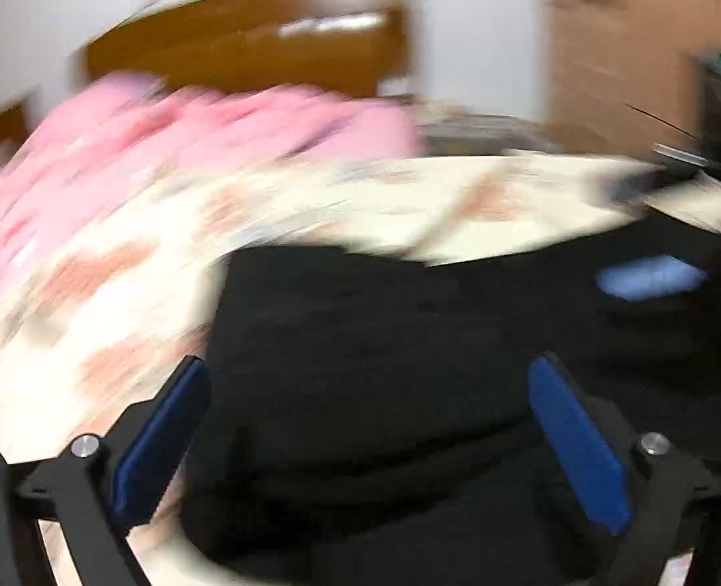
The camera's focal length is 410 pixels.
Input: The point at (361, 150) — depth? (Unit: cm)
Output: Looks like 102.5 centimetres.
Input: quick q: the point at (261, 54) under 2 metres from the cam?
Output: yes
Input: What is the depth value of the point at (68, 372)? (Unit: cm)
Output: It's roughly 26.3 centimetres from the lens.
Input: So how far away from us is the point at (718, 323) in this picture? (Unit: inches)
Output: Looks like 8.5 inches.
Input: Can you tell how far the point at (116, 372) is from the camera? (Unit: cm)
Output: The point at (116, 372) sits about 26.7 centimetres away.
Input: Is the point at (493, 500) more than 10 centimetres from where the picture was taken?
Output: yes
